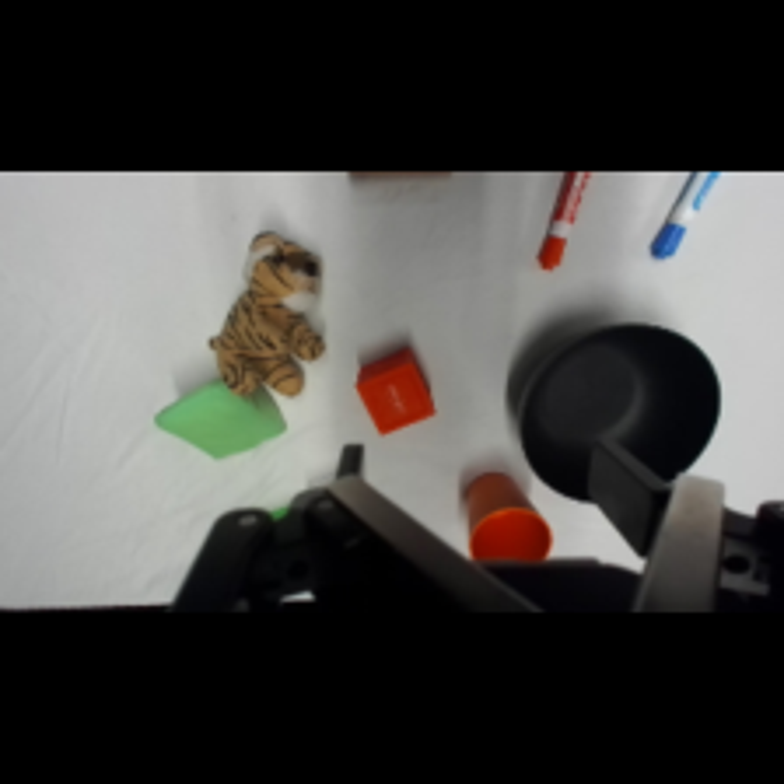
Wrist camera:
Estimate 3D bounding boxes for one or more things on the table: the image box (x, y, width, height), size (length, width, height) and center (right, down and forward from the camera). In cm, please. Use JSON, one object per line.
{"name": "tiger plush toy", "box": [210, 234, 116, 162], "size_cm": [13.2, 8.6, 7.8], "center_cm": [-9.9, -6.2, 37.7]}
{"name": "black bowl", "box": [518, 326, 203, 174], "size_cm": [17.0, 14.9, 5.9], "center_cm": [21.2, 2.2, 41.3]}
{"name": "orange cup", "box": [466, 472, 87, 92], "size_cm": [8.5, 7.8, 8.2], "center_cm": [11.8, 13.5, 44.1]}

